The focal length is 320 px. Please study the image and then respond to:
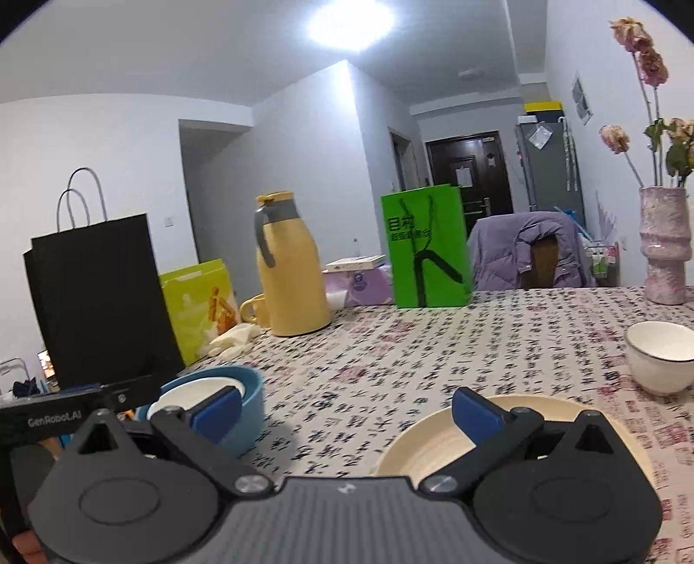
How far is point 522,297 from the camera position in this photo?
0.682 metres

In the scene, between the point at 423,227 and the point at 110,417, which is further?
the point at 423,227

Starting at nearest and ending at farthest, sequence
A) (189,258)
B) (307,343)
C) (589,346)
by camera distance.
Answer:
(589,346), (307,343), (189,258)

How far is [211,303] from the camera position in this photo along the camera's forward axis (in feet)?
2.345

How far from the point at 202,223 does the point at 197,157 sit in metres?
0.994

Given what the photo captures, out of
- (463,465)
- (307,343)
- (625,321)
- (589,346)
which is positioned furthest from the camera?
(307,343)

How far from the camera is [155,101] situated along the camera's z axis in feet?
7.371

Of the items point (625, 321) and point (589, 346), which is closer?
point (589, 346)

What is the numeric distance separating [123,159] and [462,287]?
9.581 feet

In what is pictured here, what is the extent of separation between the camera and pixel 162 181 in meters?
2.474

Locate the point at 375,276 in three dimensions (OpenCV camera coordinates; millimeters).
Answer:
(71, -96, 825)

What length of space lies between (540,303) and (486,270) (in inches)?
27.10

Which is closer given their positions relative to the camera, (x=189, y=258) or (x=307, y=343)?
(x=307, y=343)

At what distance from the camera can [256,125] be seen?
10.855ft

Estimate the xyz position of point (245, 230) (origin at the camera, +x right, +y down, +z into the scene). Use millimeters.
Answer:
(-1274, -1034, 3805)

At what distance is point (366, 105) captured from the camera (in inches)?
116.75

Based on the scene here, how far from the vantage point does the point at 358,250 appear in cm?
319.7

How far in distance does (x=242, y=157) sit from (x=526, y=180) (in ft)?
10.754

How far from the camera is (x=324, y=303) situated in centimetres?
74.3

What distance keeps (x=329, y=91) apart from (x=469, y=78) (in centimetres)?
200.5

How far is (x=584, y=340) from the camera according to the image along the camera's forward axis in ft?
1.337

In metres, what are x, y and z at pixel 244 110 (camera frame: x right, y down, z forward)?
(-1.264, -2.494, 3.253)

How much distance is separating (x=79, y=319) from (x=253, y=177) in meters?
3.591
